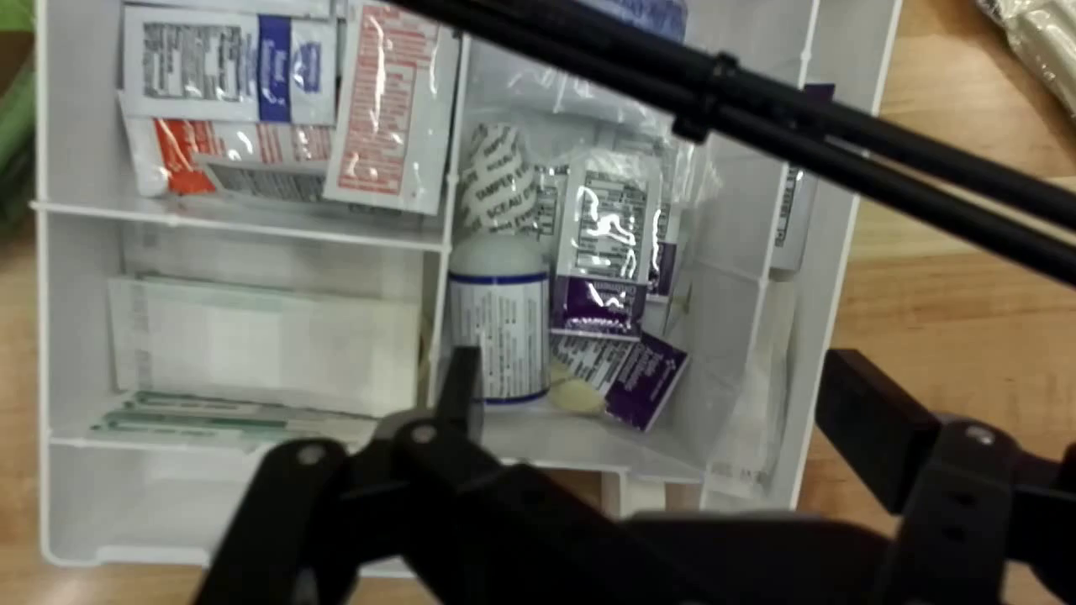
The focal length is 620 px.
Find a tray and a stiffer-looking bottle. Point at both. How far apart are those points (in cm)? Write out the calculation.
Tray: at (80, 336), depth ≈ 19.4 cm
Stiffer-looking bottle: at (498, 336), depth ≈ 20.1 cm
Difference across the image ≈ 13.1 cm
Depth difference = 20.1 − 19.4 = 0.7 cm
Total distance = √(difference across the image² + depth difference²) = √(13.1² + 0.7²) = 13.1 cm
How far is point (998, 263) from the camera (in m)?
0.252
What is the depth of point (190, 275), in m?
0.211
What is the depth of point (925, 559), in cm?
7.6
